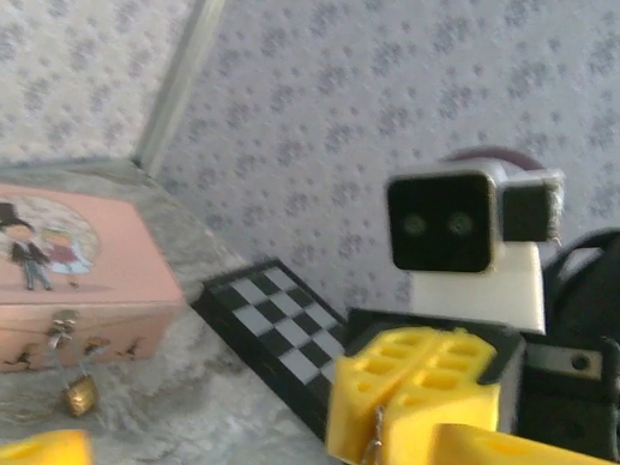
[request] With 12 o'clock as straight ahead, which is closer to the direction of the pink tin near column 17, row 270 for a viewer at the camera looking where it looks: 9 o'clock or 3 o'clock?
[reply] 9 o'clock.
[request] A crop window starts centred on the image; to bring it closer to the small brass padlock near column 78, row 396, should it slide right or left?
[reply] Left.
